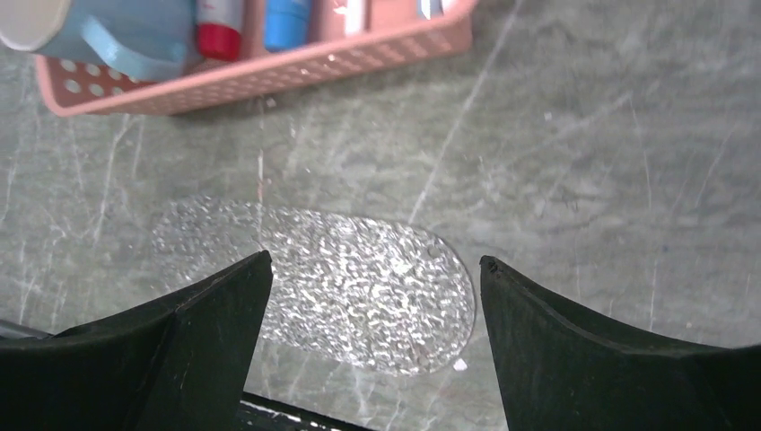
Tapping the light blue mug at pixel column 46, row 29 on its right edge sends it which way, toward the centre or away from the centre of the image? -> away from the centre
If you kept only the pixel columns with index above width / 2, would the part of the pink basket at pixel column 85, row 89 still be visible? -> no
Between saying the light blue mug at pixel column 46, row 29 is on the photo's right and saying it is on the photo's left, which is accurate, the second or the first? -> the second
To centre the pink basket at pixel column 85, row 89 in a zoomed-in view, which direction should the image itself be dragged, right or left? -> right
